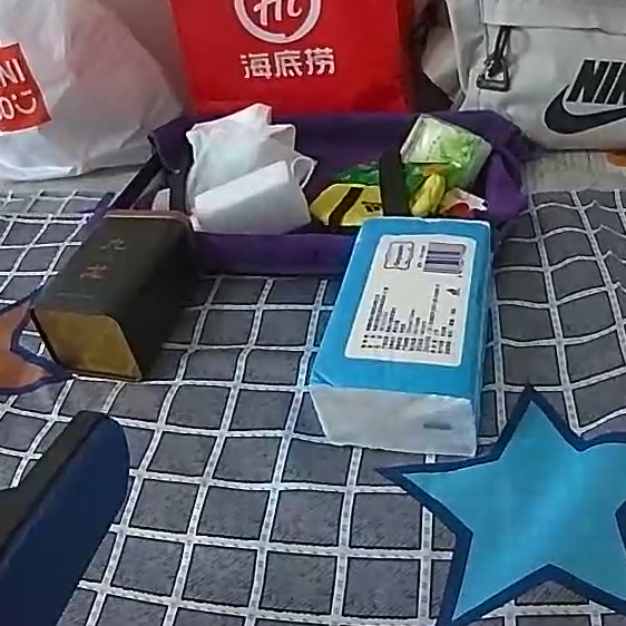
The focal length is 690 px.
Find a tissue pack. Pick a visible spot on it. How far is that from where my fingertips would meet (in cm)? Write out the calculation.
Where the fingertips would meet: at (421, 412), depth ≈ 12.9 cm
Tissue pack: at (398, 362), depth ≈ 36.4 cm
Forward = object depth - fingertip depth = 36.4 - 12.9 = 23.5 cm
Right of the fingertips ≈ -1.1 cm
Down from the fingertips ≈ 3.8 cm
Straight-line distance = sqrt(forward^2 + right^2 + down^2) = sqrt(23.5^2 + (-1.1)^2 + 3.8^2) = 23.8 cm
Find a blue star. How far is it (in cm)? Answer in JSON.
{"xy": [540, 508], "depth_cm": 33.8}
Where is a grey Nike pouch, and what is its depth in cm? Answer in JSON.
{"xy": [589, 60], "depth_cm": 61.0}
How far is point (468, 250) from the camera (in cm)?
44.1
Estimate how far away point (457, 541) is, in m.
0.329
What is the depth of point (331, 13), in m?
0.622
